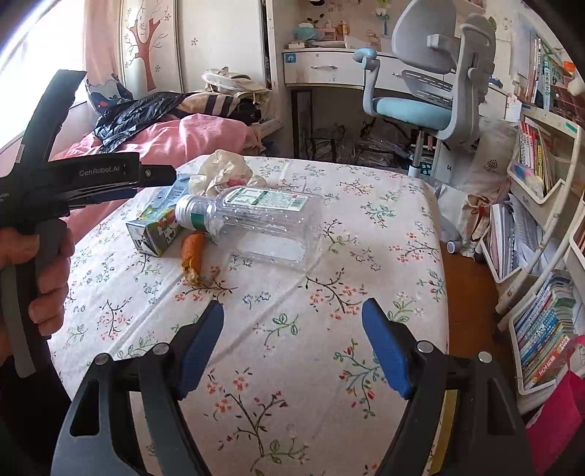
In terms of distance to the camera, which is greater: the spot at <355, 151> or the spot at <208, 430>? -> spot at <355, 151>
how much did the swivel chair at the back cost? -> can't tell from a photo
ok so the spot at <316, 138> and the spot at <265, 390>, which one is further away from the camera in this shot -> spot at <316, 138>
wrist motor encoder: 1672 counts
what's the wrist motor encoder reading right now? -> the wrist motor encoder reads 1672 counts.
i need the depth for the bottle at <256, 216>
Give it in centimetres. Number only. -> 19.0
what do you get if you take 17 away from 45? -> 45 minus 17 is 28.
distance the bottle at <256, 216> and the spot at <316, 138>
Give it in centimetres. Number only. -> 132.3
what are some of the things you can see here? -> a table, a swivel chair, a desk, shelves, books
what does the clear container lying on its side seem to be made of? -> see-through plastic, by the look of it
